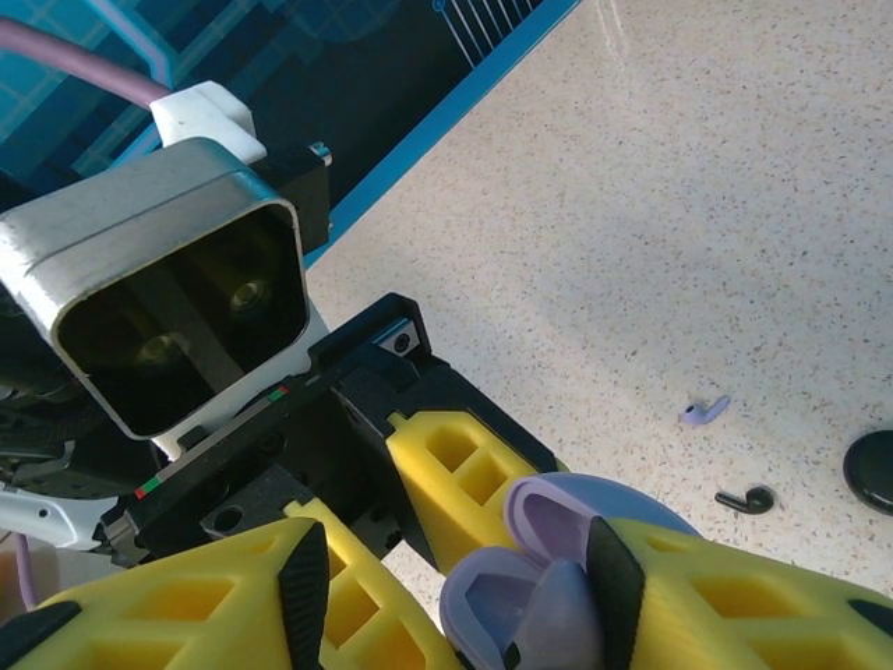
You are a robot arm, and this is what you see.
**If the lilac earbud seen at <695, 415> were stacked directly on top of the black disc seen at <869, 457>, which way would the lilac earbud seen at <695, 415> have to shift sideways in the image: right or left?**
right

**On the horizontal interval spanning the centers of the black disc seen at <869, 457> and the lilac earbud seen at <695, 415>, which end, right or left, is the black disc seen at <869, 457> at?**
right

